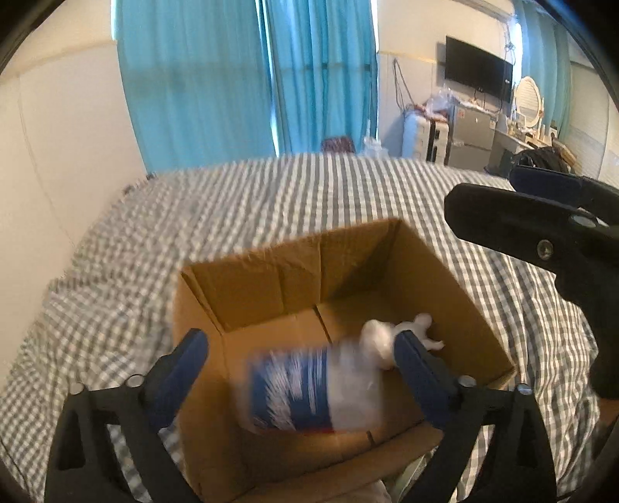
Between the surface at (307, 439) and the surface at (469, 163), the one that lies farther from the camera is the surface at (469, 163).
Between the surface at (336, 339) and the surface at (340, 70), the one that lies farther from the camera is the surface at (340, 70).
Between the surface at (226, 445) and the surface at (310, 306), the one that lies farther from the camera is the surface at (310, 306).
The image puts the surface at (326, 177) at a depth of 45 centimeters.
Going straight from the surface at (326, 177) to the surface at (310, 306) covers 29 centimeters.
The surface at (307, 439) and the surface at (340, 70) are 228 centimeters apart.
The distance separating the surface at (336, 339) and the surface at (469, 163) is roughly 193 centimeters.
